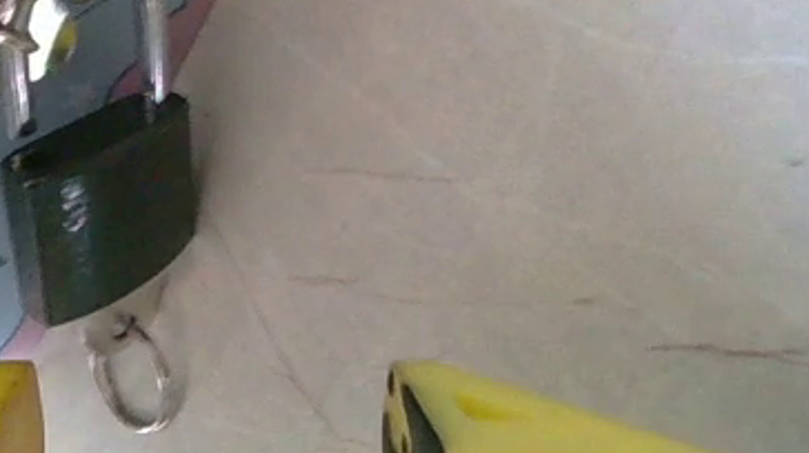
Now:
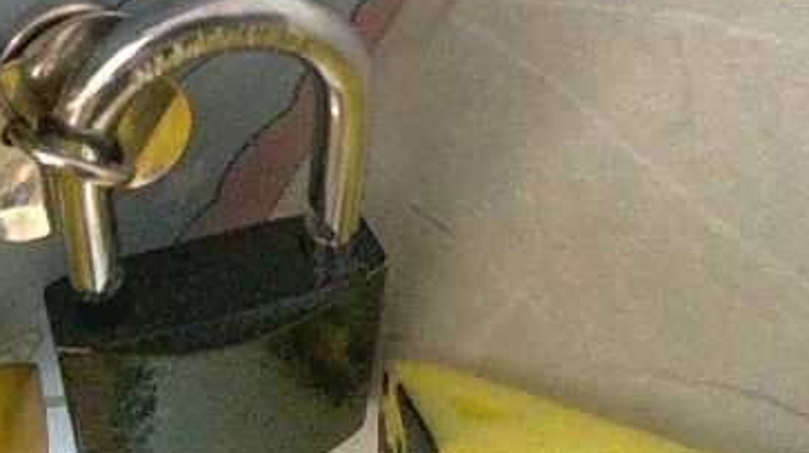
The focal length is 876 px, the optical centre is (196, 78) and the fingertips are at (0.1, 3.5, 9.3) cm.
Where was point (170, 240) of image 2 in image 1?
[70, 122]
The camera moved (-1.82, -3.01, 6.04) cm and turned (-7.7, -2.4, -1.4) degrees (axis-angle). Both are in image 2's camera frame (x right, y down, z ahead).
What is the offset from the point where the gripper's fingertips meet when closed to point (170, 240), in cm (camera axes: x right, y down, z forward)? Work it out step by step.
Same point in image 1: (70, 122)
Lens distortion: small
Without the rotation = (70, 122) rotated by (7.7, 2.4, 1.4) degrees = (107, 1)
Shift in y = 1 - 240 = -239 px
Pixels from centre = 1 - 78 = -77 px
Depth = (focal length * move down - pixels from centre * move ahead) / shift = (876 * (-3.01) - (-77) * 6.04) / (-239) = (-2636.76 - (-465.08)) / (-239) = -2171.68 / (-239) = 9.1 cm
Right of the camera = (x - centre x) * depth / focal length = (170 - 196) * 9.1 / 876 = -0.3 cm
Down from the camera = (y - centre y) * depth / focal length = (240 - 78) * 9.1 / 876 = 1.7 cm
From the fingertips = (right, down, depth) - fingertips = (-0.3, 1.7, 9.1) - (0.1, 3.5, 9.3) = (-0.4, -1.8, -0.2) cm
Would closing now pinch that exact spot? maybe
